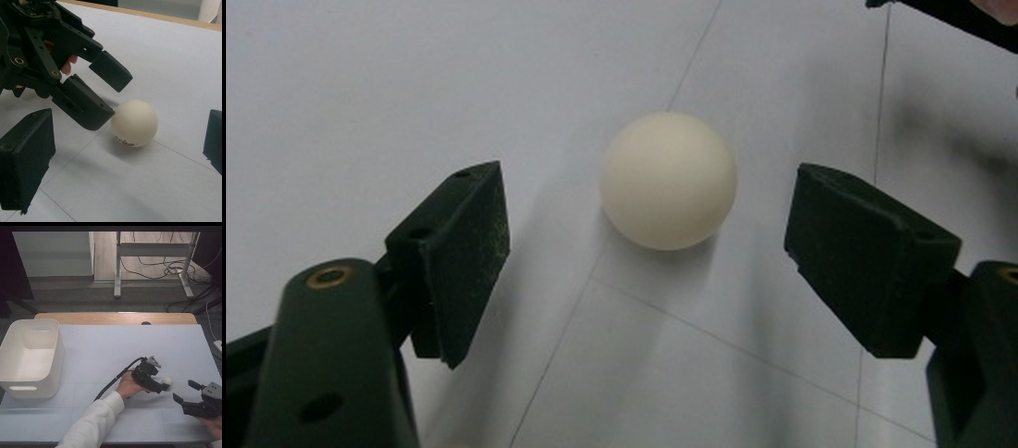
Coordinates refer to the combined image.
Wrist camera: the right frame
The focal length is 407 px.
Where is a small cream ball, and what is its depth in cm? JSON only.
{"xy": [669, 180], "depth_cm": 10.2}
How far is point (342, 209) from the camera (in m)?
0.11
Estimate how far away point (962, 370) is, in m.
0.07
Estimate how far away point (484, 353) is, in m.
0.10
